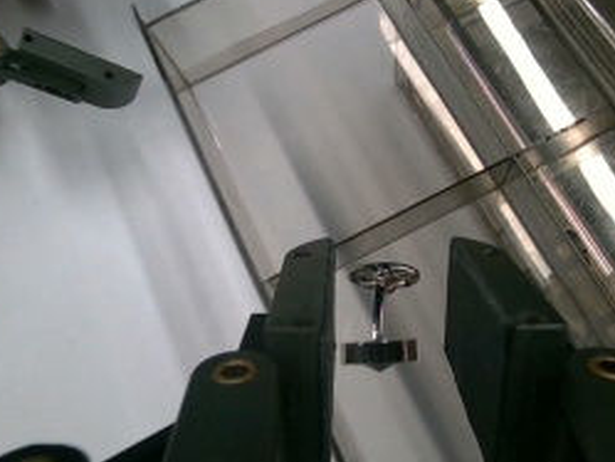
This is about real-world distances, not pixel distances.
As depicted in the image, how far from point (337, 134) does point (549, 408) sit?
0.173 metres

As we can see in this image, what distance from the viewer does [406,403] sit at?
0.190 metres

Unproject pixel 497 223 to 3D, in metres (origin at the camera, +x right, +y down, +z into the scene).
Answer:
(0.072, -0.003, 0.198)

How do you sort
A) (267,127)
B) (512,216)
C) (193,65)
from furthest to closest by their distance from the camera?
(267,127)
(512,216)
(193,65)

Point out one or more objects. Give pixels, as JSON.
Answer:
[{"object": "small cufflink", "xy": [381, 319]}]

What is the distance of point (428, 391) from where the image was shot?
7.49 inches

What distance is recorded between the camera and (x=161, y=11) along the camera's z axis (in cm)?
26.5

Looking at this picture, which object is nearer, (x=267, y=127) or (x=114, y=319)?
(x=114, y=319)

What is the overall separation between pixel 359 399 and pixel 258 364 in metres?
0.132

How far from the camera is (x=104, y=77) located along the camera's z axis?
198mm

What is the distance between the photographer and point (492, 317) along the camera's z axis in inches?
2.96

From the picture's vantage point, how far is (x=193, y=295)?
213mm

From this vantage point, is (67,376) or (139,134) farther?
(139,134)

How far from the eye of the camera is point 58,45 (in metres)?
0.193

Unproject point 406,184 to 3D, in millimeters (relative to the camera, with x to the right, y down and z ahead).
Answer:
(41, -19, 218)

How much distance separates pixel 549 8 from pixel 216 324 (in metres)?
0.154

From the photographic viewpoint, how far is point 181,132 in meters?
0.239

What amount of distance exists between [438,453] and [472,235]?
82mm
